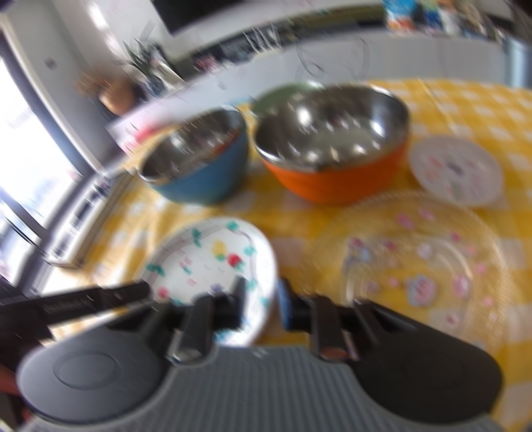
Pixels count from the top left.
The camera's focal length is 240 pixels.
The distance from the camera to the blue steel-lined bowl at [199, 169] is 205 mm.
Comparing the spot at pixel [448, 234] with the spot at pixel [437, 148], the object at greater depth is the spot at pixel [437, 148].
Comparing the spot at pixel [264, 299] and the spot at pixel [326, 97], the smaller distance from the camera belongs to the spot at pixel [264, 299].
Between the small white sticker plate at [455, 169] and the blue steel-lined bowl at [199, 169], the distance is 232 mm.
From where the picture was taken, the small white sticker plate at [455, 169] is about 172 mm away.
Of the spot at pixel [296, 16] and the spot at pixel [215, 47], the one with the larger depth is the spot at pixel [215, 47].
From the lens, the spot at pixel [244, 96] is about 1396 mm away.
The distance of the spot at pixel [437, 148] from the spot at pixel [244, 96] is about 1425 mm.
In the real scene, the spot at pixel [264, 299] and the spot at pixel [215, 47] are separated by 1811 mm, point to point.
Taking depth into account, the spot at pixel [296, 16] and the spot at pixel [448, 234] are 1594 mm apart.
